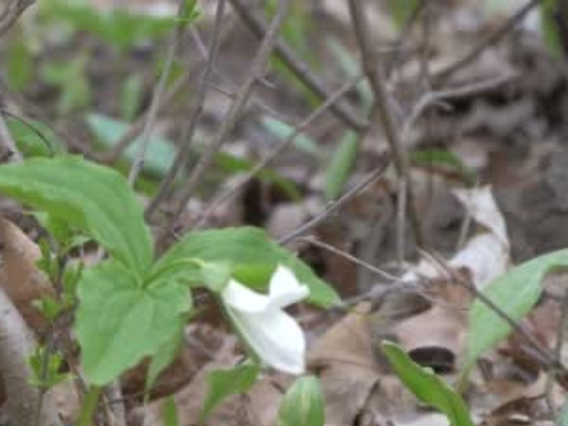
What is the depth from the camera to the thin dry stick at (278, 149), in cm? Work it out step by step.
Edge pixels: (191, 226), (358, 76)
Real size across the line of sight ≈ 13.2 cm
Apparent size = √((358 - 191)² + (226 - 76)²) = 224 px
Focal length ≈ 6990 px
Distance = focal length · real size / apparent size = 6990 · 13.2 / 224 = 411.9 cm
